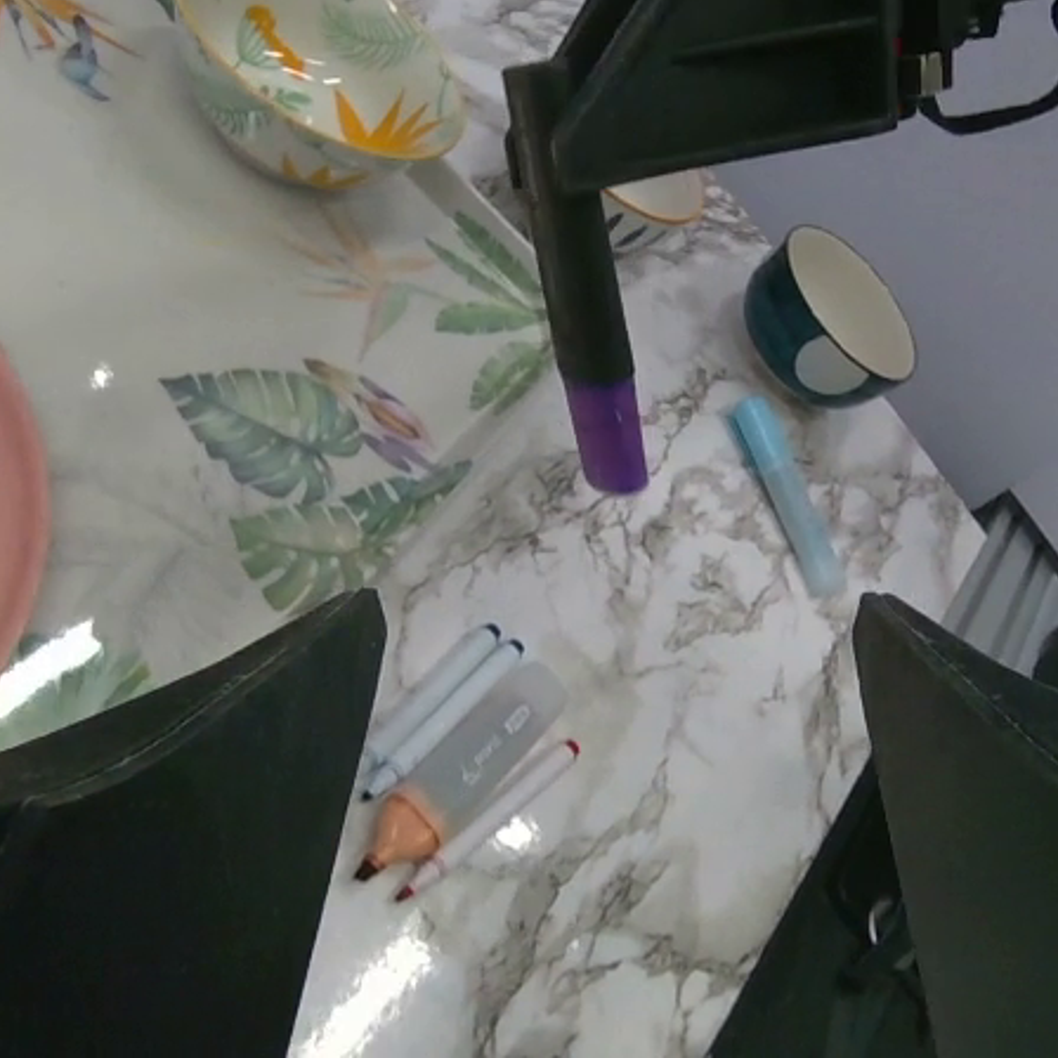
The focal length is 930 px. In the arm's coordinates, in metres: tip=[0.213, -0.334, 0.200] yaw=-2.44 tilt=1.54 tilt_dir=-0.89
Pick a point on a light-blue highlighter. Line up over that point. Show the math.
Light-blue highlighter: at (787, 494)
Going straight down, the gripper lands at: (242, 872)
Error right in the image ≈ 0.228 m
Error up in the image ≈ 0.240 m
Image right, in the arm's axes = (cos(yaw), sin(yaw)) = (cos(-2.44), sin(-2.44)) = (-0.764, -0.645)
Image up, in the arm's axes = (-sin(yaw), cos(yaw)) = (0.645, -0.764)
Move = error right × image right + error up × image up = 0.228 × (-0.764, -0.645) + 0.240 × (0.645, -0.764) = (-0.019, -0.330) m
Target = tip + move = (0.213, -0.334) + (-0.019, -0.330) = (0.194, -0.664) m
Distance to move = √((-0.019)² + (-0.330)²) = 0.331 m
Lined up before moving (within 0.02 m)? 0.331 ≥ 0.02, so no
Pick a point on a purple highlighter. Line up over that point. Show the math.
Purple highlighter: at (586, 327)
Going straight down, the gripper lands at: (242, 872)
Error right in the image ≈ 0.004 m
Error up in the image ≈ 0.091 m
Image right, in the arm's axes = (cos(yaw), sin(yaw)) = (cos(-2.44), sin(-2.44)) = (-0.764, -0.645)
Image up, in the arm's axes = (-sin(yaw), cos(yaw)) = (0.645, -0.764)
Move = error right × image right + error up × image up = 0.004 × (-0.764, -0.645) + 0.091 × (0.645, -0.764) = (0.056, -0.072) m
Target = tip + move = (0.213, -0.334) + (0.056, -0.072) = (0.269, -0.406) m
Distance to move = √(0.056² + (-0.072)²) = 0.091 m
Lined up before moving (within 0.02 m)? 0.091 ≥ 0.02, so no
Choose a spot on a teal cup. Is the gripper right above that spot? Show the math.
Teal cup: at (830, 322)
Going straight down, the gripper lands at: (242, 872)
Error right in the image ≈ 0.219 m
Error up in the image ≈ 0.328 m
Image right, in the arm's axes = (cos(yaw), sin(yaw)) = (cos(-2.44), sin(-2.44)) = (-0.764, -0.645)
Image up, in the arm's axes = (-sin(yaw), cos(yaw)) = (0.645, -0.764)
Move = error right × image right + error up × image up = 0.219 × (-0.764, -0.645) + 0.328 × (0.645, -0.764) = (0.044, -0.392) m
Target = tip + move = (0.213, -0.334) + (0.044, -0.392) = (0.257, -0.726) m
Distance to move = √(0.044² + (-0.392)²) = 0.394 m
Lined up (within 0.02 m)? 0.394 ≥ 0.02, so no
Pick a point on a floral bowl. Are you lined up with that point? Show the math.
Floral bowl: at (310, 67)
Going straight down, the gripper lands at: (242, 872)
Error right in the image ≈ -0.071 m (measured in the arm's xy plane; from this camera angle, the point appears right of the landing spot)
Error up in the image ≈ 0.327 m
Image right, in the arm's axes = (cos(yaw), sin(yaw)) = (cos(-2.44), sin(-2.44)) = (-0.764, -0.645)
Image up, in the arm's axes = (-sin(yaw), cos(yaw)) = (0.645, -0.764)
Move = error right × image right + error up × image up = -0.071 × (-0.764, -0.645) + 0.327 × (0.645, -0.764) = (0.265, -0.204) m
Target = tip + move = (0.213, -0.334) + (0.265, -0.204) = (0.478, -0.538) m
Distance to move = √(0.265² + (-0.204)²) = 0.334 m
Lined up (within 0.02 m)? 0.334 ≥ 0.02, so no
